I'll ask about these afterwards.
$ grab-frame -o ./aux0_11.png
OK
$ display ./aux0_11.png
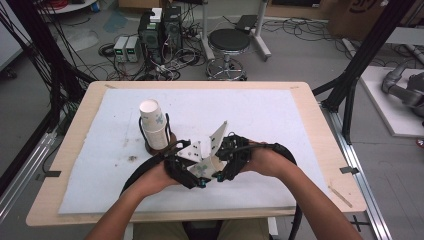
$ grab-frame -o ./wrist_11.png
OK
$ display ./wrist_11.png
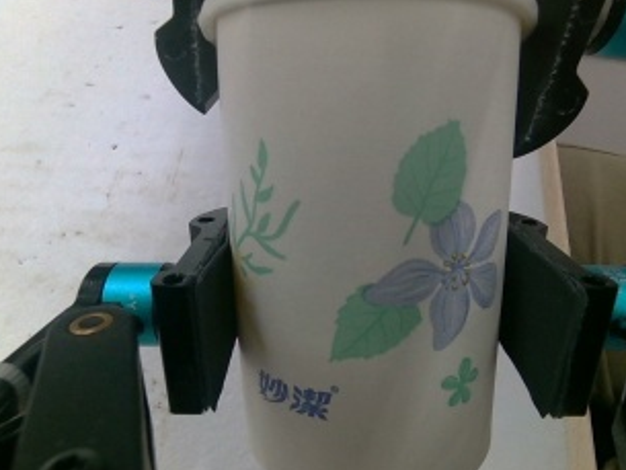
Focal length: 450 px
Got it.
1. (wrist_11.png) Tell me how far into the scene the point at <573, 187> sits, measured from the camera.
0.296 m
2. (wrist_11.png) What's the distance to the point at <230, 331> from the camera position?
0.079 m
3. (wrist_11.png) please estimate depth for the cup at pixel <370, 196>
0.062 m
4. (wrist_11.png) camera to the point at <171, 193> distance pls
0.202 m
